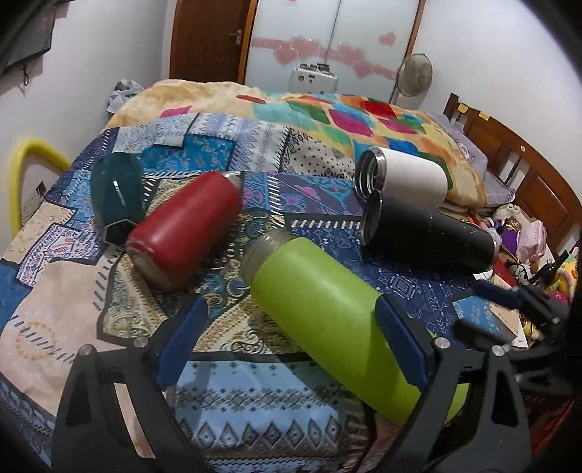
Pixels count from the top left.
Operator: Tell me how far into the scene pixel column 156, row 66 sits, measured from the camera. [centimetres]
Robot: 155.3 centimetres or so.
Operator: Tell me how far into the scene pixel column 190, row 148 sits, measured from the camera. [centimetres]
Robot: 42.6 centimetres or so.
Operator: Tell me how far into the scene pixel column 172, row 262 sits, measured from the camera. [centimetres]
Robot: 13.9 centimetres or so.
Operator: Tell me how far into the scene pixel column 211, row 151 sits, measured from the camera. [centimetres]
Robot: 43.2 centimetres or so.
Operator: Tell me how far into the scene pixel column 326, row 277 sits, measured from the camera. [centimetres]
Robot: 12.8 centimetres or so.
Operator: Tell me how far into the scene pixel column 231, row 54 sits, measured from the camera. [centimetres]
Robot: 179.9 centimetres or so.
